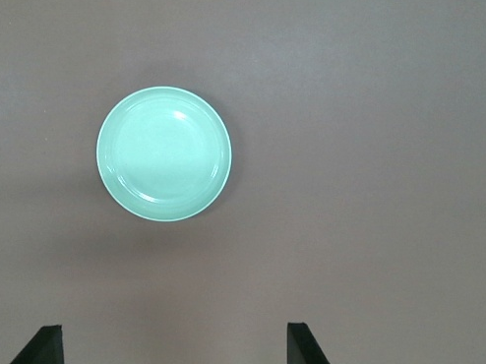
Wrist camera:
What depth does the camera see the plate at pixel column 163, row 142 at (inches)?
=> 22.6 inches
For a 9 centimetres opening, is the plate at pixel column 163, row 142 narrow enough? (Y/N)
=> N
